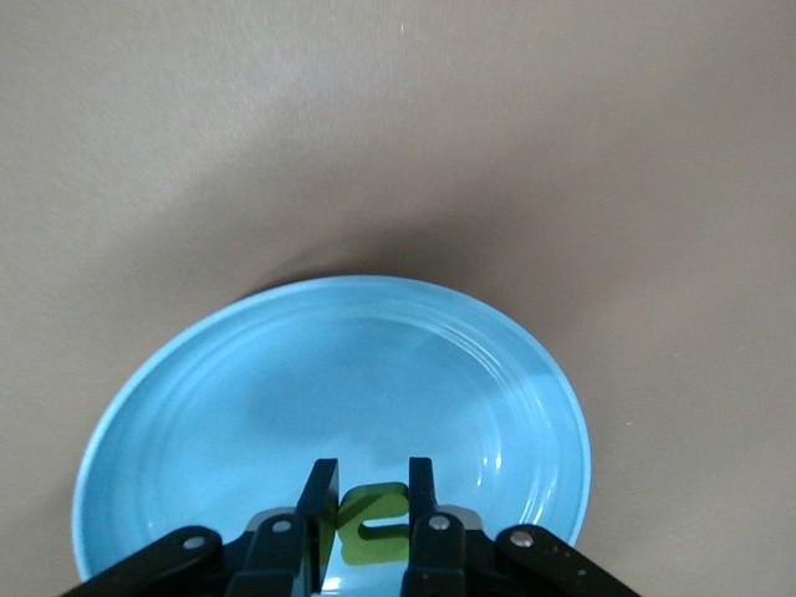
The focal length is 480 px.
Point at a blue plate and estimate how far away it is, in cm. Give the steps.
Location: (371, 372)
Edges: (93, 436), (577, 400)
Apparent size = √((577 − 93)² + (436 − 400)²) = 485 px
True size ≈ 17.4 cm
Distance = focal length × true size / apparent size = 480 × 17.4 / 485 = 17.2 cm
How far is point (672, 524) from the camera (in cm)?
25.9
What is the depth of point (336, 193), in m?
0.176
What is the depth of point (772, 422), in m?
0.253
